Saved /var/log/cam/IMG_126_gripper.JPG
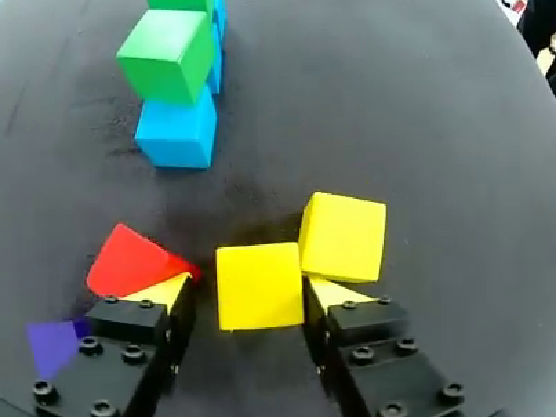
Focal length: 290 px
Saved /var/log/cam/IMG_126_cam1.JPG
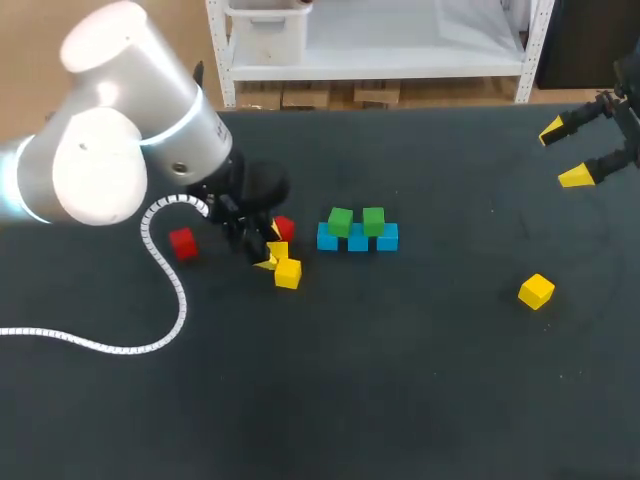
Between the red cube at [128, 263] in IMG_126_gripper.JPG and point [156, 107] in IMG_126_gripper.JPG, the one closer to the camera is the red cube at [128, 263] in IMG_126_gripper.JPG.
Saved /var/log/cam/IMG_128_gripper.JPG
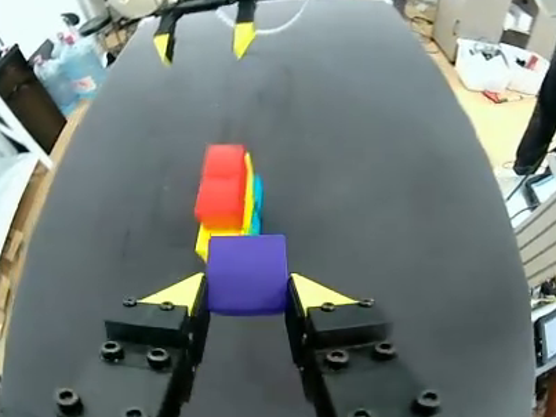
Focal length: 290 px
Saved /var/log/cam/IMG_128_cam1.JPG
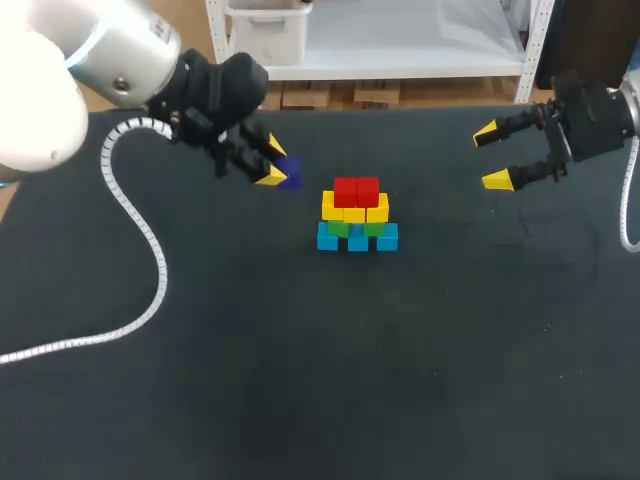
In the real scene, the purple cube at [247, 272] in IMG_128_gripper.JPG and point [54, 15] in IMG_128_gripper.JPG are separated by 259.7 centimetres, point to point.
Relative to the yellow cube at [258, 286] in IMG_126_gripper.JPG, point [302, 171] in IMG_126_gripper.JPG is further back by 4.4 centimetres.
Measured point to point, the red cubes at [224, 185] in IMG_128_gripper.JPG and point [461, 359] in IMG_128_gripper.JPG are 29.9 centimetres apart.
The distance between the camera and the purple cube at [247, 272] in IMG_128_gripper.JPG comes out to 11.1 centimetres.
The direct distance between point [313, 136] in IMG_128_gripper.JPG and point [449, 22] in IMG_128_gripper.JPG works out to 196.8 centimetres.
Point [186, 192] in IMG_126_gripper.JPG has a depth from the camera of 13.8 centimetres.
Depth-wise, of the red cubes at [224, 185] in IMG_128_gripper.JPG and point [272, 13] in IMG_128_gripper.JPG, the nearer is the red cubes at [224, 185] in IMG_128_gripper.JPG.
